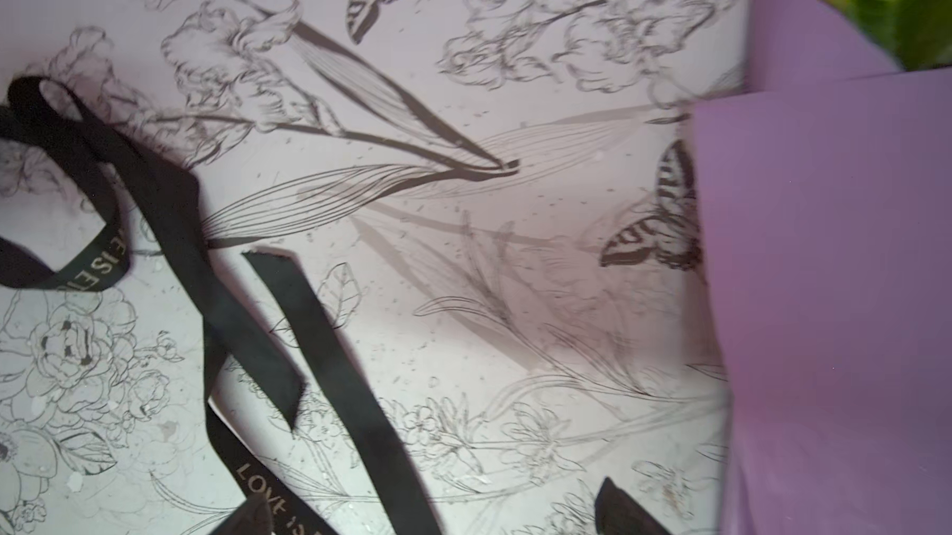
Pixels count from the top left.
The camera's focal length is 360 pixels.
Given that the paper seen at <460, 159> won't move, must the black ribbon seen at <82, 144> go left or right to reach it? right
Would moving the gripper ahead by 36 centimetres carry its fingertips past the paper seen at <460, 159>? yes
